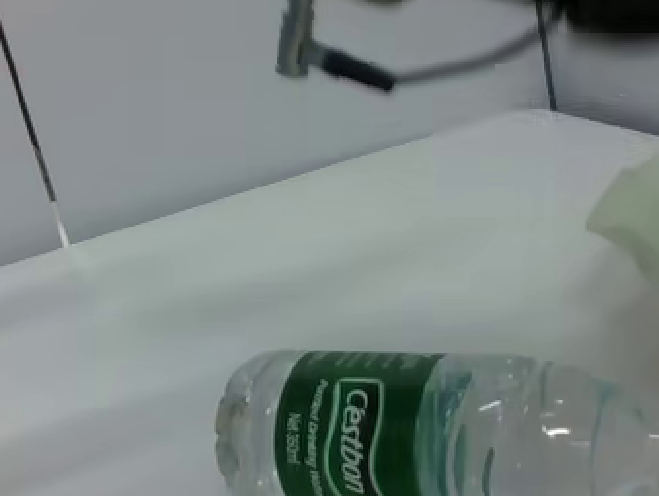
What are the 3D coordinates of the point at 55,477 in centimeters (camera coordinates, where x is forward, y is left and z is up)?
(50.9, 11.8, -9.9)

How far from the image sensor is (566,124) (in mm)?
890

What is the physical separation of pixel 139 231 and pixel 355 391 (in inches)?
18.76

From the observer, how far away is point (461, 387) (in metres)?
0.38

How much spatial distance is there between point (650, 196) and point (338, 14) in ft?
1.29

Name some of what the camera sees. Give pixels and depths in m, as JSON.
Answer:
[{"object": "bottle", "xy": [466, 442], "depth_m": 0.375}]

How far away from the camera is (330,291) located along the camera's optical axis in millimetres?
654

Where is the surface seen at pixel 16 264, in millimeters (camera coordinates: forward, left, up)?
(831, 220, -12)

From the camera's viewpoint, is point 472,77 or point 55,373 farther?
point 472,77

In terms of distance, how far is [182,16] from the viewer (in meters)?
0.85

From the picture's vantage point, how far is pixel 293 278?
0.69 metres

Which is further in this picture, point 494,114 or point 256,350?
point 494,114

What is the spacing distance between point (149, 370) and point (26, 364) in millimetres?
85

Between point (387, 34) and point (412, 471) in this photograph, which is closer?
point (412, 471)

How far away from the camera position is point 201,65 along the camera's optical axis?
86.1cm

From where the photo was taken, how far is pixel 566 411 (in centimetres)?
37.5

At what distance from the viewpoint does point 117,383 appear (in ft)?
1.94

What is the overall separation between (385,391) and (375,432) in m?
0.01
